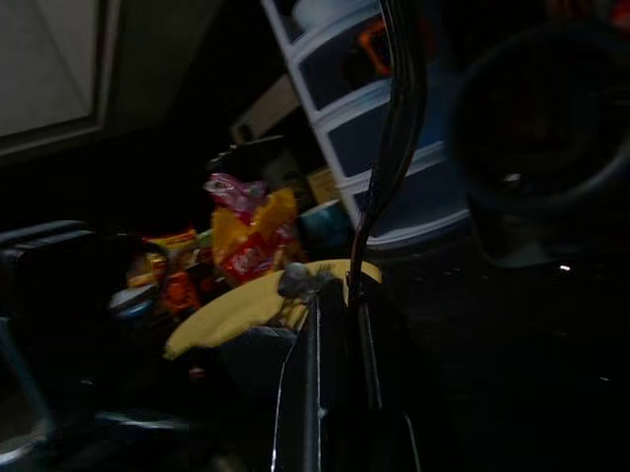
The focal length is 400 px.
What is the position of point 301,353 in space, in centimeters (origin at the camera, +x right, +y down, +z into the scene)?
(-0.2, 2.5, 7.8)

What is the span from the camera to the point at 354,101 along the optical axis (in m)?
0.532

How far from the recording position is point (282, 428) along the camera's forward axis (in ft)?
0.222

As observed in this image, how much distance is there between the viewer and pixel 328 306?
0.089 meters

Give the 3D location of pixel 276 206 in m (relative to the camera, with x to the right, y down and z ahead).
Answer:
(-0.061, -0.035, 0.647)

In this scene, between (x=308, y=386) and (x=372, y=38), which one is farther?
(x=372, y=38)

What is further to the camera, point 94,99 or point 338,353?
point 94,99

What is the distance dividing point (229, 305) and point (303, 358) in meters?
0.414

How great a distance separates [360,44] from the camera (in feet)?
1.653

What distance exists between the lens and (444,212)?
1.684 ft

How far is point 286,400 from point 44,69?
122.0 centimetres

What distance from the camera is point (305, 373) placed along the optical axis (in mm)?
73

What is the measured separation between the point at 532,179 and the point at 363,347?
34.0 centimetres

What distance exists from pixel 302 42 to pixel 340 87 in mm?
77

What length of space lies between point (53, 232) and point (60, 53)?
1061mm

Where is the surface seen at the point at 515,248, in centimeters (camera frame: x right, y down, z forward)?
(19.0, 2.0, 37.3)

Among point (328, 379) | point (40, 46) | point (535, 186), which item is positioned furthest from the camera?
point (40, 46)

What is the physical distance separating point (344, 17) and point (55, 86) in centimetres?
89.0

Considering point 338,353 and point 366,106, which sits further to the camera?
point 366,106

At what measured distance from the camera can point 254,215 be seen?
643 millimetres

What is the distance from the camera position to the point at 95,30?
2.610 feet

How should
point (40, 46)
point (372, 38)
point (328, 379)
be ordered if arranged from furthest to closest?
point (40, 46) → point (372, 38) → point (328, 379)

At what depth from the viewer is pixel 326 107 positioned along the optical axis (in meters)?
0.558
